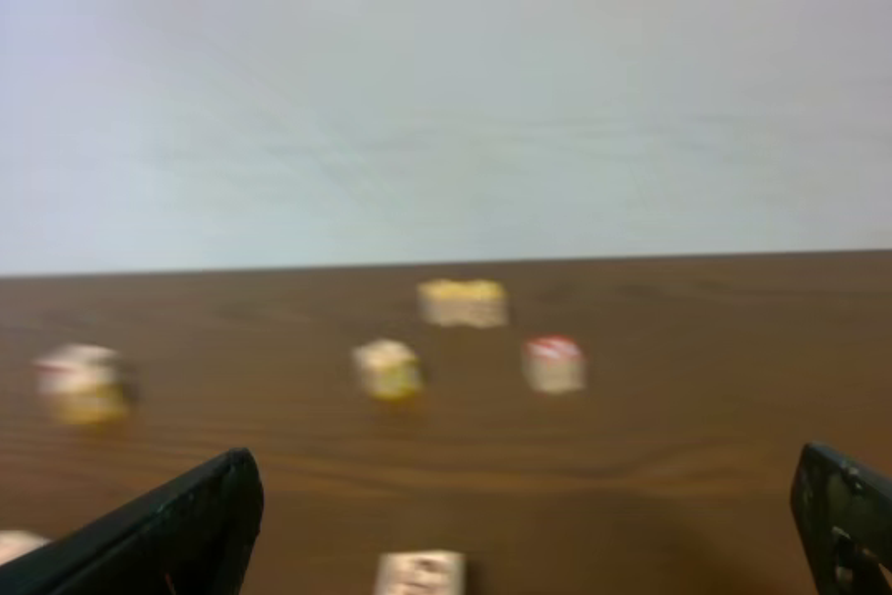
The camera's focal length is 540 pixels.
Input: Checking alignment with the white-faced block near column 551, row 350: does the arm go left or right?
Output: Right.
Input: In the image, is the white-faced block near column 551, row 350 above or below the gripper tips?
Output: Above.
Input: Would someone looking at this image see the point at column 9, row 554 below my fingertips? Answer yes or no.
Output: Yes.
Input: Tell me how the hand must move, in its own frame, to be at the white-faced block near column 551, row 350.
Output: 2.4 cm right, then 12.9 cm down, then 27.0 cm forward.
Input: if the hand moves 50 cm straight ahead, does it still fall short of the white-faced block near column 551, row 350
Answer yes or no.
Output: No.
